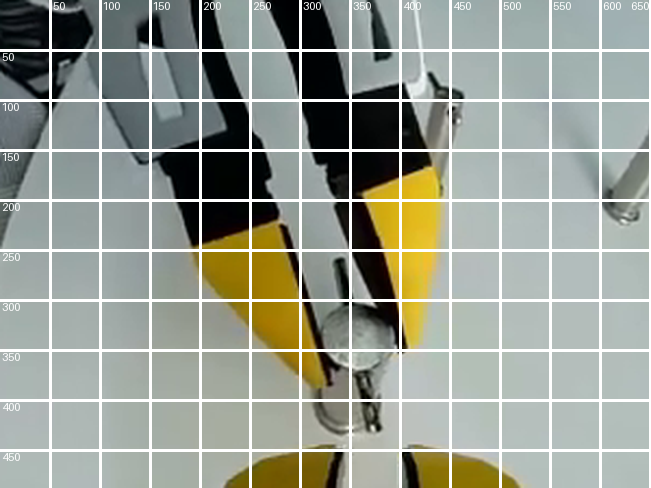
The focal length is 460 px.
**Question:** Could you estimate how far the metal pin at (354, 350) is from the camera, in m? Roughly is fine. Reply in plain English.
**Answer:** The camera is 0.11m from the metal pin at (354, 350).

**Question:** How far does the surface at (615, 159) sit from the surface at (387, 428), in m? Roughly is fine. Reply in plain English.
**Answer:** About 0.24m apart.

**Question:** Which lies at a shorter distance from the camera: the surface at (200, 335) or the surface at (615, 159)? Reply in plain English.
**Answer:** That would be the surface at (200, 335).

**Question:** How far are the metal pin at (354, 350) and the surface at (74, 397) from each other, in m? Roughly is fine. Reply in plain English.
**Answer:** 0.13m or so.

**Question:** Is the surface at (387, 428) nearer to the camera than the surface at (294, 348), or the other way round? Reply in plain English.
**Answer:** It's the surface at (294, 348).

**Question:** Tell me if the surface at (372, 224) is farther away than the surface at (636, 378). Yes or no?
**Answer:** No

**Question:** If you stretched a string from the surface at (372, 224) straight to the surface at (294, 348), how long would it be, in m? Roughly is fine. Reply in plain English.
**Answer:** approx 0.04m

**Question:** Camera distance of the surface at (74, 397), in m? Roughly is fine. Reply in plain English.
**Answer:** I'd estimate 0.17m.

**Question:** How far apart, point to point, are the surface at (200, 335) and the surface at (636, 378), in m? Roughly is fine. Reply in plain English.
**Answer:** Looks like 0.20m.

